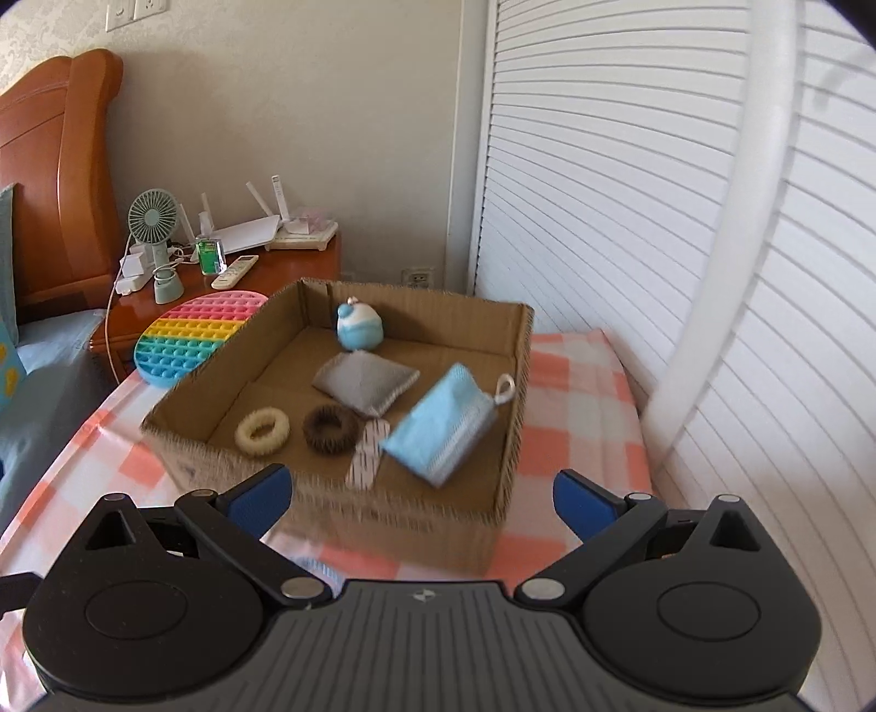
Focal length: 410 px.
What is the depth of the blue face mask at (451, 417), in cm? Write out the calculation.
True span ≈ 5.3 cm
Opposite edges: (424, 394), (478, 441)
Apparent span = √((478 - 424)² + (441 - 394)²) = 72 px
Depth = focal length × true span / apparent span = 410 × 5.3 / 72 = 30.2 cm
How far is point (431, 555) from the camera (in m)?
0.229
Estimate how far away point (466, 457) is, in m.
0.306
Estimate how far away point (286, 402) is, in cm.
35.3
